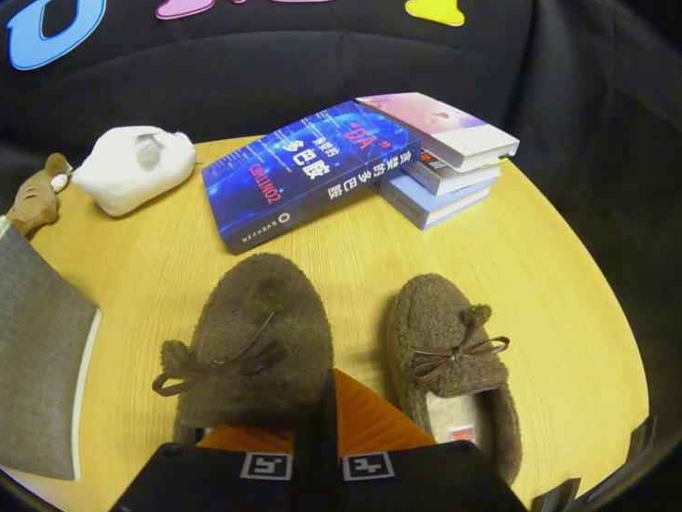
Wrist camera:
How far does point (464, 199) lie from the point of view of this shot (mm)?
About 391 millimeters from the camera.
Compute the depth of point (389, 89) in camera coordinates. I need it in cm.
Maybe 60.0 centimeters.
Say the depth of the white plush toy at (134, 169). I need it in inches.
12.8 inches, roughly.
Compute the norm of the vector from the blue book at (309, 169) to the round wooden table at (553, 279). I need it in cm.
approx 35.0 centimeters
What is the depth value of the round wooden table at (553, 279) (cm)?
32.3 centimeters or so.
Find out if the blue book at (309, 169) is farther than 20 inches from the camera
No.
